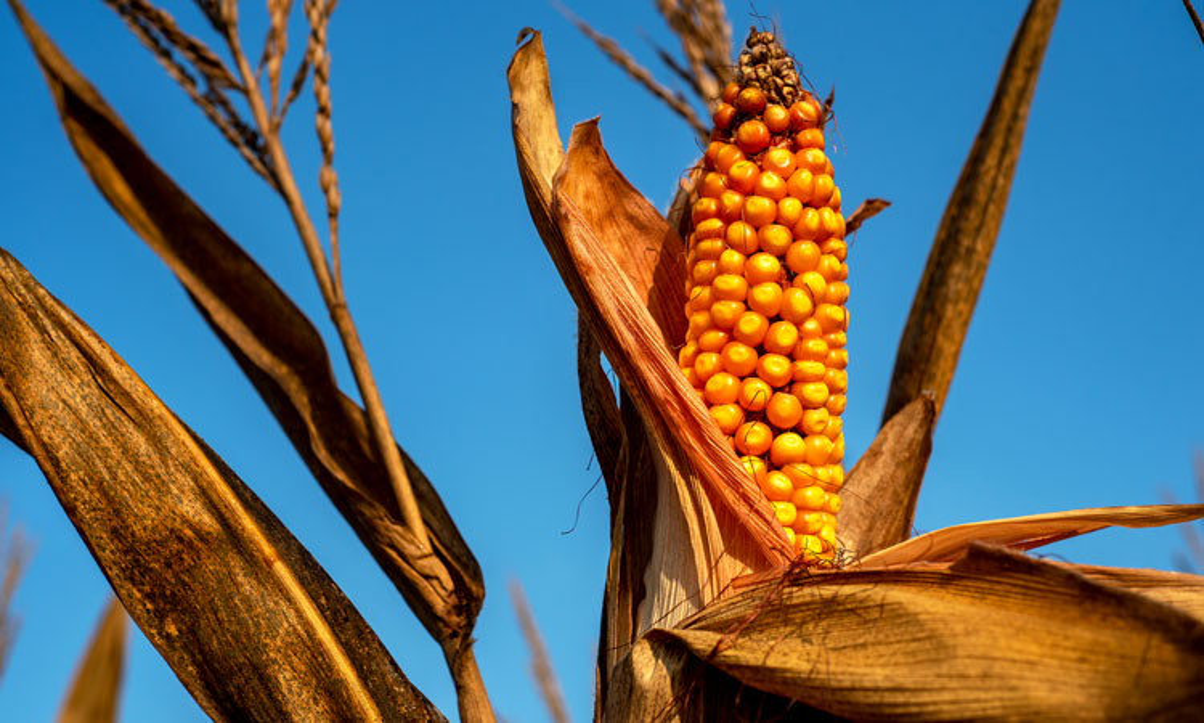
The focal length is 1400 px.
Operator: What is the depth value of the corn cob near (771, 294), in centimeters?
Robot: 39 centimetres from the camera.
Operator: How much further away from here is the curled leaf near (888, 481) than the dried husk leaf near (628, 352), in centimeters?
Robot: I'd say 9 centimetres.
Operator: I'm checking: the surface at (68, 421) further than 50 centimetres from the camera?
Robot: No
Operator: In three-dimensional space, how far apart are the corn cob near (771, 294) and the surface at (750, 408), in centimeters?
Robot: Approximately 3 centimetres.
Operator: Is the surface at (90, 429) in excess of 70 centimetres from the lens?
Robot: No
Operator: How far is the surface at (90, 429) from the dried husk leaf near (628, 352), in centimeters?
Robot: roughly 15 centimetres
